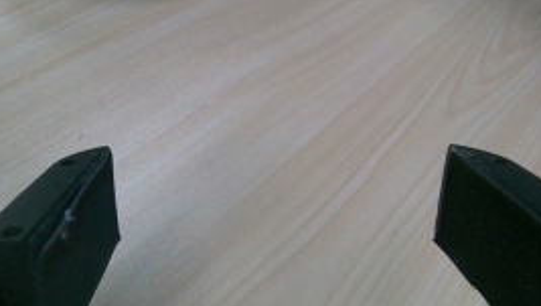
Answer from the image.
Does the camera see the spot at pixel column 426, row 187 from a shorter distance than the spot at pixel column 3, row 25?
no
Does the camera see the spot at pixel column 351, row 59 from a shorter distance than the spot at pixel column 341, row 246?
no
Does the camera see the spot at pixel column 31, row 41 from a shorter distance than the spot at pixel column 270, row 106?
yes
